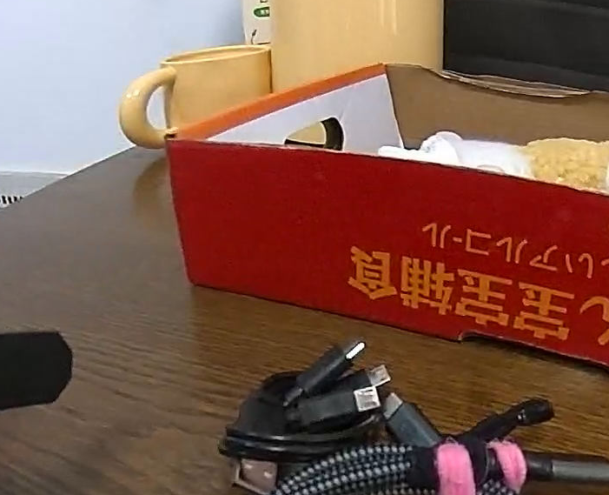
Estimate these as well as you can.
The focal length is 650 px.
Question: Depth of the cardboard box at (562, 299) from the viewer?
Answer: 8.1 in

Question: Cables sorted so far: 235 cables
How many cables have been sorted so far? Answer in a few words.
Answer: 235 cables

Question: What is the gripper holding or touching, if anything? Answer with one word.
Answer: Nothing

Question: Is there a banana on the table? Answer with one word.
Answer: No

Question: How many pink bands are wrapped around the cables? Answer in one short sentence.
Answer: There are two pink bands around the cables.

